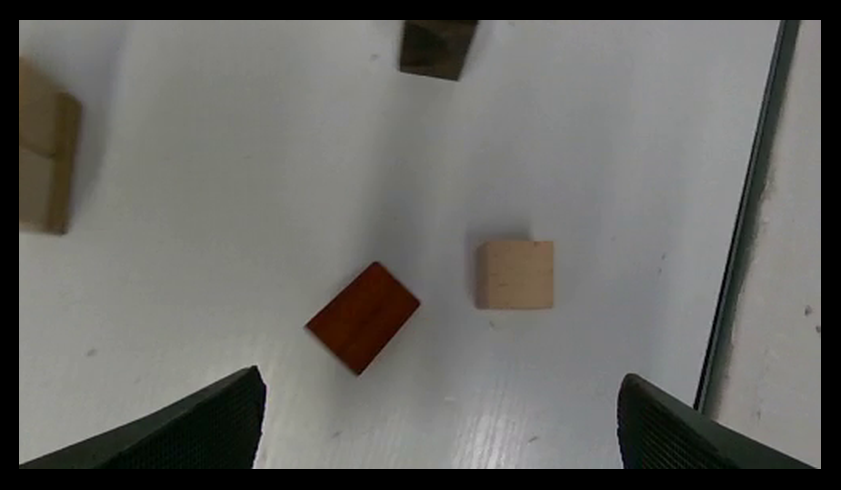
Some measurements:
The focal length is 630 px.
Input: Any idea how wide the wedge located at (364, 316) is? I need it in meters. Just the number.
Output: 0.030
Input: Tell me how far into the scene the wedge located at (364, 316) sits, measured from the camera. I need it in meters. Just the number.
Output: 0.267
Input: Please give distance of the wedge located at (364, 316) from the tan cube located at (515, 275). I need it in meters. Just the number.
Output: 0.067
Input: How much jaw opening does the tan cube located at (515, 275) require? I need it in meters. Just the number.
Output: 0.035
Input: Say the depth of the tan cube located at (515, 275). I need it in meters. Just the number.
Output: 0.271
